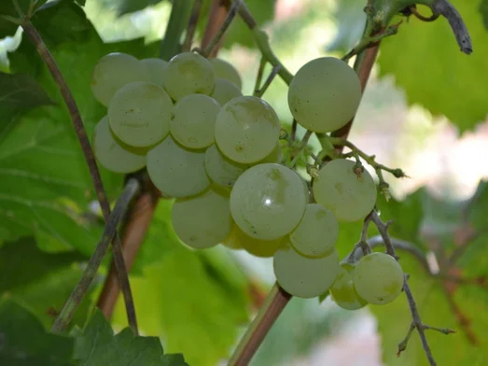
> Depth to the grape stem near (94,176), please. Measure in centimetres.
26.0 cm
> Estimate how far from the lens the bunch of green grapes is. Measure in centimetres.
24.1 cm
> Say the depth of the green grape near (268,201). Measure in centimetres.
22.1 cm
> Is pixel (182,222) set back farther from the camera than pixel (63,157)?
no
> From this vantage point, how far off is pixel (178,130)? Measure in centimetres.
24.1 cm
